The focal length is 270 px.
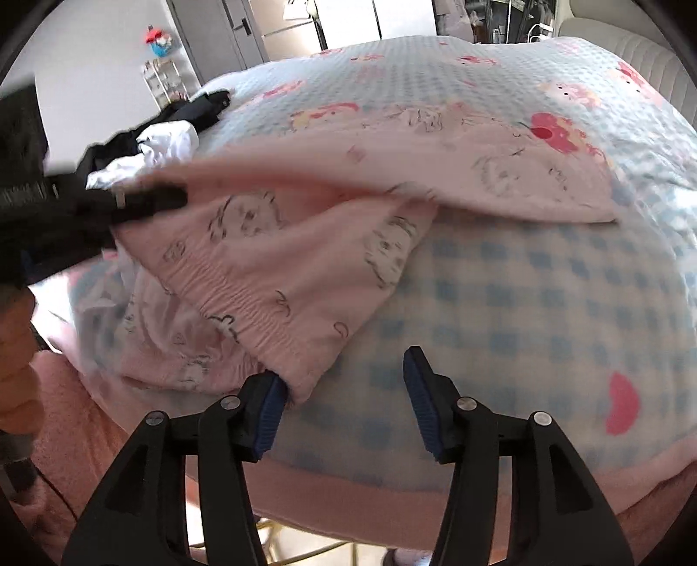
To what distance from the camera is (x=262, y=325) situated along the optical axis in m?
0.107

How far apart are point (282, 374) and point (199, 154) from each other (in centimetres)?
45.8

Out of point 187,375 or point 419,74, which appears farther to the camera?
point 419,74

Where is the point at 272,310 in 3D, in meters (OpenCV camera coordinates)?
(-0.031, 0.011, 0.111)

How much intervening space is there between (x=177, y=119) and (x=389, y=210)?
60.9cm

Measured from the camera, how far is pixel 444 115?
261 millimetres

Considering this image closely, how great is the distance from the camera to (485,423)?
0.065 m

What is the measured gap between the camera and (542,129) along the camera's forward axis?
0.235 m

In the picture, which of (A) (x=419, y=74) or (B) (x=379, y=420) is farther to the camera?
(A) (x=419, y=74)

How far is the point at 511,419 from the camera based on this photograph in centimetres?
6.9

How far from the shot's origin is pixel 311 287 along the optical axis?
0.401ft

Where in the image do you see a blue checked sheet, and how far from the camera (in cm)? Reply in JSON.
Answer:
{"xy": [523, 283], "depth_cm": 12.7}

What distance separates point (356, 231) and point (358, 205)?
0.056 ft

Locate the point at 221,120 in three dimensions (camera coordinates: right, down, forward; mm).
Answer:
(-304, -398, 511)

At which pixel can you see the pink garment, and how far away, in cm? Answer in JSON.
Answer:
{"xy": [305, 244], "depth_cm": 12.5}

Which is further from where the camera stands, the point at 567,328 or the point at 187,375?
the point at 187,375

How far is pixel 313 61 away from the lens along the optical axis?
757 mm

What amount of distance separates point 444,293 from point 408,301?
0.021 meters

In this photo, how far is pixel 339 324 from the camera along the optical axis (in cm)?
12.6
